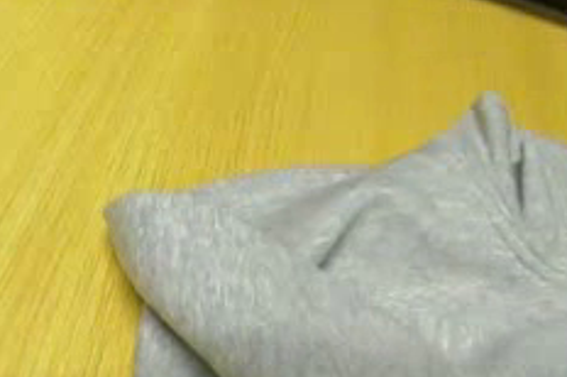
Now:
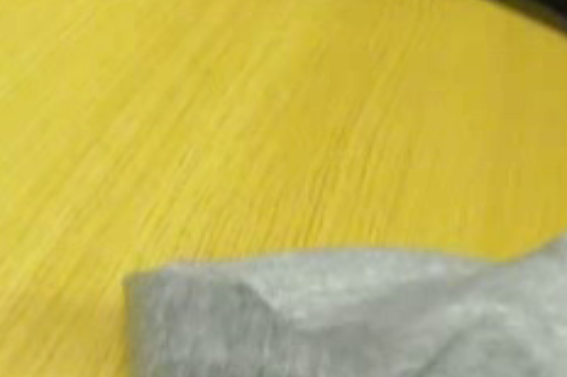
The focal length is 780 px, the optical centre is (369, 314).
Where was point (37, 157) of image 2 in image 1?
[20, 133]
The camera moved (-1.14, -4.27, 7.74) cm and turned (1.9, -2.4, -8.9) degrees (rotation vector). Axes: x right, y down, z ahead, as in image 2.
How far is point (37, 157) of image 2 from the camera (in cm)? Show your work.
Match in image 1: (20, 133)
Lens distortion: too large to triangulate
Depth by eye ≈ 26.5 cm
